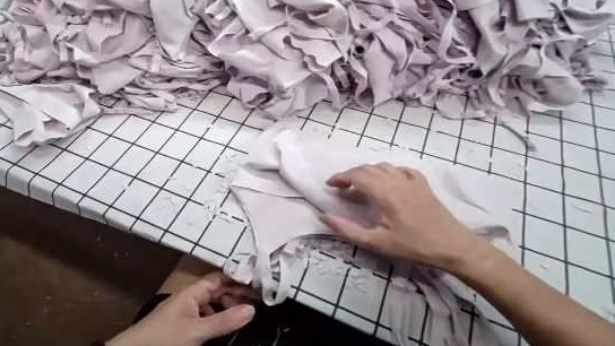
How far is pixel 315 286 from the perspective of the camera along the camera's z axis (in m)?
0.43

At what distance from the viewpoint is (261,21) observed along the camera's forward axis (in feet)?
1.28

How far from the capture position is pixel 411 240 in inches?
14.38

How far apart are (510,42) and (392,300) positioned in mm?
416

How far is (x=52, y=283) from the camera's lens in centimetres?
105.9

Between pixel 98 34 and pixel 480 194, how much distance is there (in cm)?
54.2

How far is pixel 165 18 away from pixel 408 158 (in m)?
0.39

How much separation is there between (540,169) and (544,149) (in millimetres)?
40

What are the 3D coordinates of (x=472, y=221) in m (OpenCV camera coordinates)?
(0.171, 0.057, 0.470)

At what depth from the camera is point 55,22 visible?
1.278ft

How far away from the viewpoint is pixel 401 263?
444 millimetres

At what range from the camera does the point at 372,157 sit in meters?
0.49

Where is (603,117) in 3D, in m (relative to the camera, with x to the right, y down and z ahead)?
(0.398, -0.113, 0.568)

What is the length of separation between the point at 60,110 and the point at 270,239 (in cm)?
34.2

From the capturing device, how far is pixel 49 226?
3.606 ft

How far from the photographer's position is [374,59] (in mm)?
443

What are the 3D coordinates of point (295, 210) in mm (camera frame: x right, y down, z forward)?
(-18, 49, 434)
